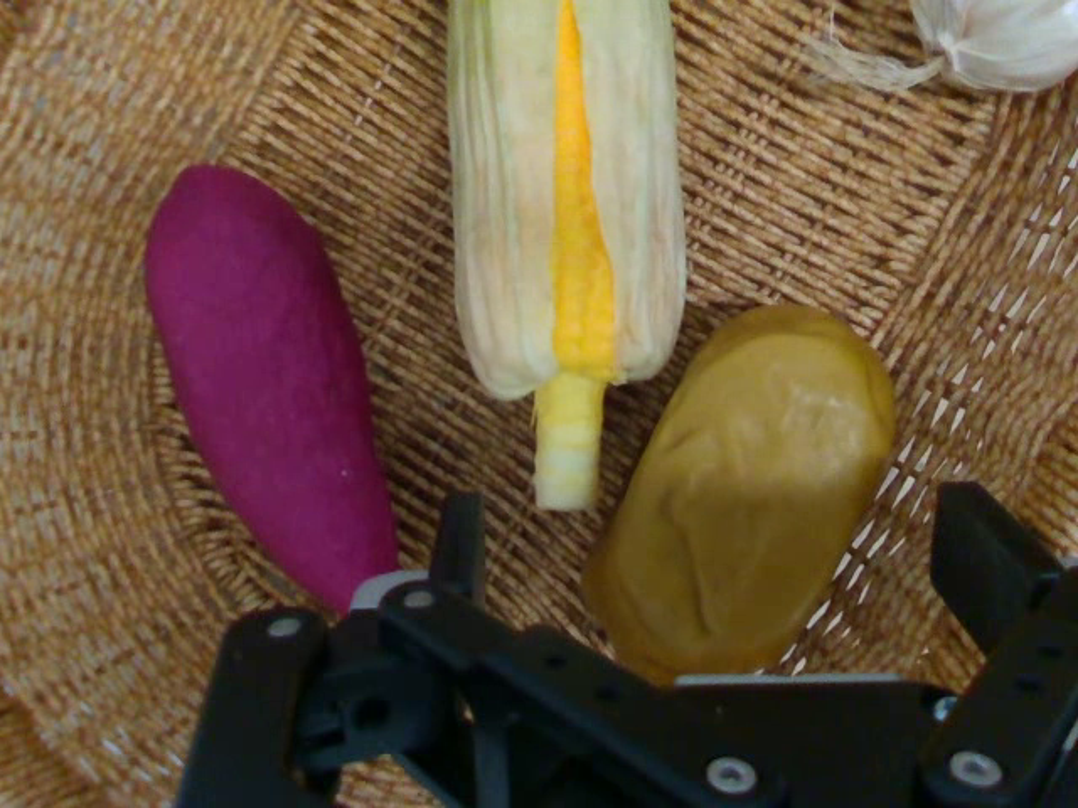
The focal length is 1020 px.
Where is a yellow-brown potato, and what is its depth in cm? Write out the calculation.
Pixel: (758, 489)
Endpoints: (645, 449), (844, 551)
Size in pixels = sqrt((844 - 645)^2 + (551 - 449)^2) = 224 px
Real size: about 4.6 cm
Distance = focal length * real size / size in pixels = 1020 * 4.6 / 224 = 20.9 cm
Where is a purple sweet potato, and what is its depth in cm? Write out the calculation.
Pixel: (272, 388)
Endpoints: (207, 164), (339, 608)
Size in pixels = sqrt((339 - 207)^2 + (608 - 164)^2) = 463 px
Real size: about 11.1 cm
Distance = focal length * real size / size in pixels = 1020 * 11.1 / 463 = 24.5 cm
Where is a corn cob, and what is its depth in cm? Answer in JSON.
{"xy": [565, 202], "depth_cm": 22.2}
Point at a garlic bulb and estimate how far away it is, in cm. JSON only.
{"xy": [994, 34], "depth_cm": 22.2}
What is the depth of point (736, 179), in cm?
26.7
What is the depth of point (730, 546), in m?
0.211
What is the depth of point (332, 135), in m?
0.280
